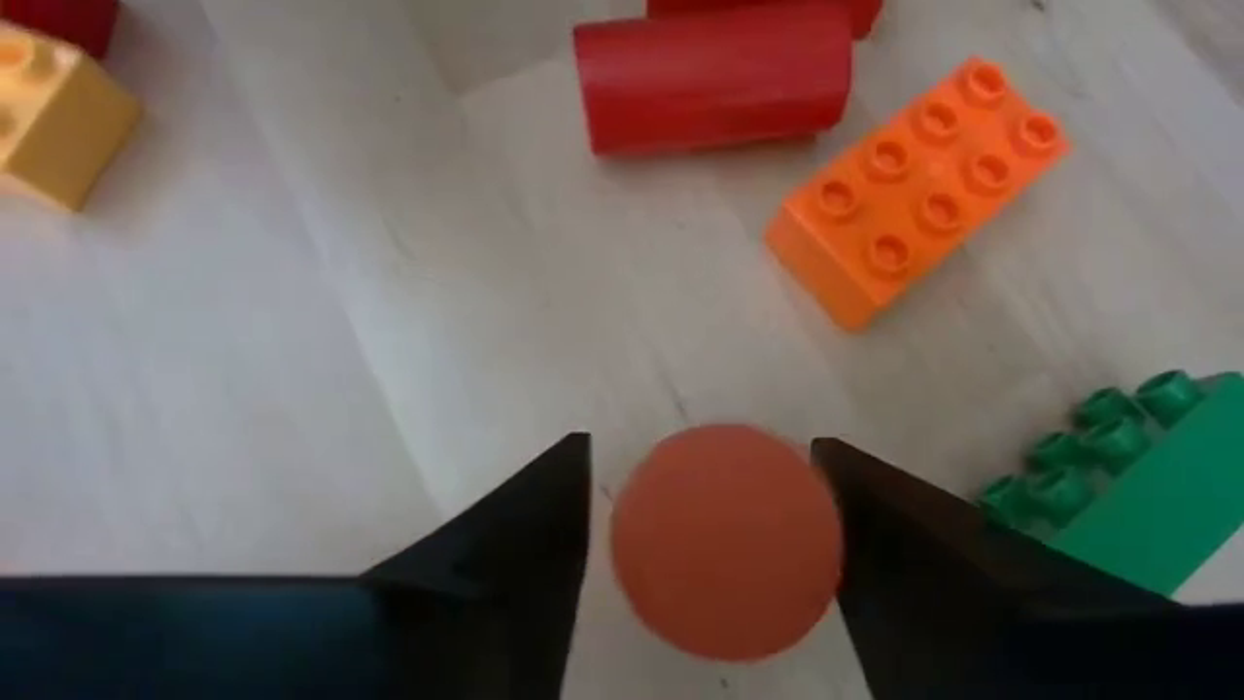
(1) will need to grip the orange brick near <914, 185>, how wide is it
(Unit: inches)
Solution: ~1.2 in
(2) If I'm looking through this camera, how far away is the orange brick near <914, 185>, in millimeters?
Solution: ~137 mm
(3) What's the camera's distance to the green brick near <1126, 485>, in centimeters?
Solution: ~10.9 cm
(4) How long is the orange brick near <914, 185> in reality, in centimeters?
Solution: ~6.5 cm
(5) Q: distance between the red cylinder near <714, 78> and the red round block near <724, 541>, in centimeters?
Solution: ~10.3 cm
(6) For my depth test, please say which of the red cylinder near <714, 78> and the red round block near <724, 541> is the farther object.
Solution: the red cylinder
